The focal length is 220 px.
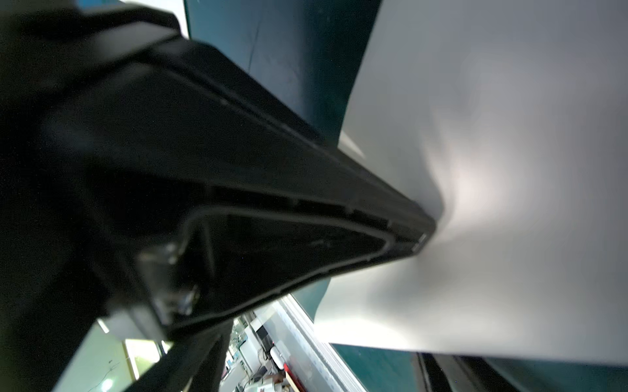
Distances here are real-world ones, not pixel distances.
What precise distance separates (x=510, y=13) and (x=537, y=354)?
8.4 cm

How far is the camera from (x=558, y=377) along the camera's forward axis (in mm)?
65

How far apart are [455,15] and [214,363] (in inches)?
4.89

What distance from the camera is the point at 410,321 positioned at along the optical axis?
0.081 meters

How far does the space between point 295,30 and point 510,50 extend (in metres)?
0.065

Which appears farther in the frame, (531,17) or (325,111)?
(325,111)

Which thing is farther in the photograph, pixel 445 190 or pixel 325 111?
pixel 325 111

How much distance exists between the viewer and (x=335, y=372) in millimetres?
259

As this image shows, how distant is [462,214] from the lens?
0.062 metres

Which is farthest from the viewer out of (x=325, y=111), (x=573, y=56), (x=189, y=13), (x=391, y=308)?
(x=189, y=13)

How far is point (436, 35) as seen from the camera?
0.048 metres

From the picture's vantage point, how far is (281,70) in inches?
3.61

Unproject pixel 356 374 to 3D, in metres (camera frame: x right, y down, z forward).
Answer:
(0.038, 0.147, 0.204)

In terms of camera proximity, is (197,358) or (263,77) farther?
(263,77)

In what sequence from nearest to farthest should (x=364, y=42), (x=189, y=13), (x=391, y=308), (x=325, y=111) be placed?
(x=364, y=42)
(x=325, y=111)
(x=391, y=308)
(x=189, y=13)

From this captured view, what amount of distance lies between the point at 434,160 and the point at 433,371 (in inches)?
2.30

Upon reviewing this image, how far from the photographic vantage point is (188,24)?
136 mm

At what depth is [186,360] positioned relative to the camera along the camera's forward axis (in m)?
0.070

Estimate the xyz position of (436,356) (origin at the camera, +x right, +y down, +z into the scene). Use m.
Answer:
(0.036, 0.044, 0.067)

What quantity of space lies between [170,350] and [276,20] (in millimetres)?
113

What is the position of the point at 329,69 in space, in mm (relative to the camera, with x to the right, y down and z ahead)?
(5, -41, 74)

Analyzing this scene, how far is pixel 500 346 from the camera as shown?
7.3 centimetres
